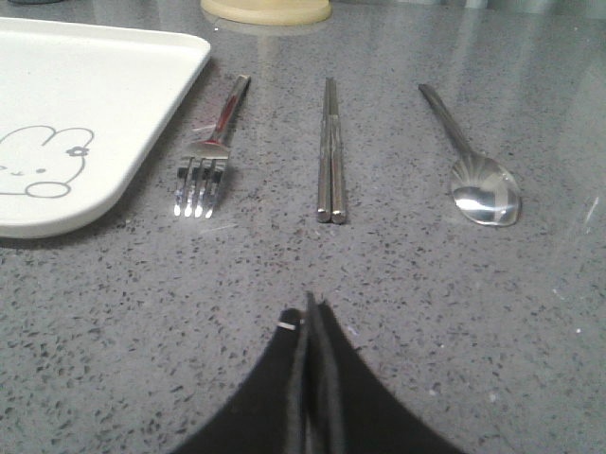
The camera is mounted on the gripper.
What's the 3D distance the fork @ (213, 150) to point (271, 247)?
0.068 meters

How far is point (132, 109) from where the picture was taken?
0.306 meters

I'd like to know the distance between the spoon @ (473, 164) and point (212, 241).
0.160 meters

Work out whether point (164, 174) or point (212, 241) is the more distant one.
point (164, 174)

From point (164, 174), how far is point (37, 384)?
0.126 meters

